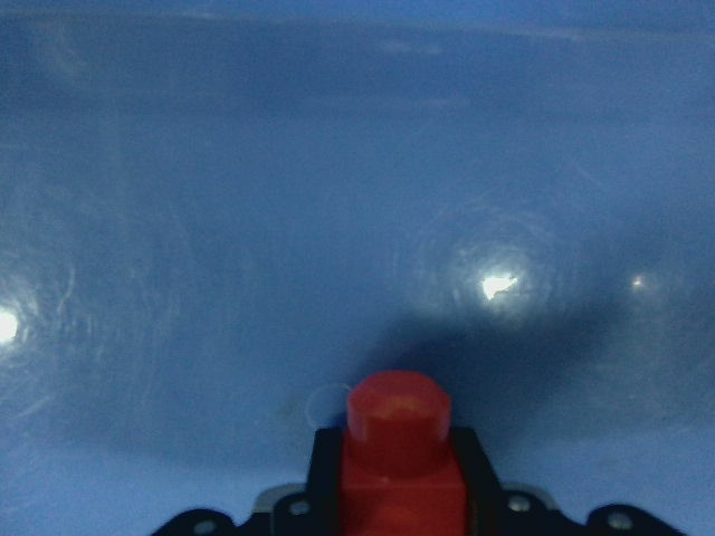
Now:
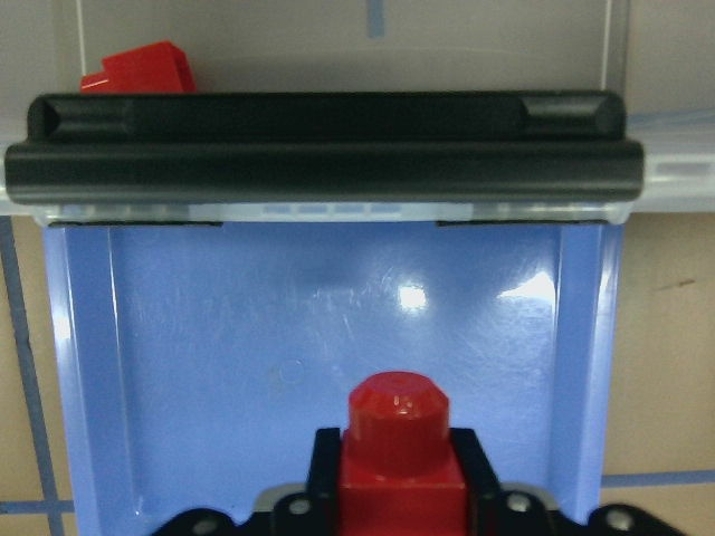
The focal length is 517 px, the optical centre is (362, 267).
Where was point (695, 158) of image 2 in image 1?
out of view
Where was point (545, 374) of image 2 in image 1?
out of view
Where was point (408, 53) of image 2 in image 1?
out of view
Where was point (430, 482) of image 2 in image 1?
moved
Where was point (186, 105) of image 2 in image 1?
moved
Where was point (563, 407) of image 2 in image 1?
out of view
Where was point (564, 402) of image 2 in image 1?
out of view
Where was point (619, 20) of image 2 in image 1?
out of view
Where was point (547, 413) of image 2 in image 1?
out of view
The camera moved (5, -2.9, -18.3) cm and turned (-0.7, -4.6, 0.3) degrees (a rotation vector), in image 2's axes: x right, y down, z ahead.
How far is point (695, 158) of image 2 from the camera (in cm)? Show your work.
Match in image 1: out of view, so can't triangulate
Depth ≈ 15.0 cm
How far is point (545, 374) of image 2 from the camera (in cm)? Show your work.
Match in image 1: out of view, so can't triangulate
Depth ≈ 34.2 cm
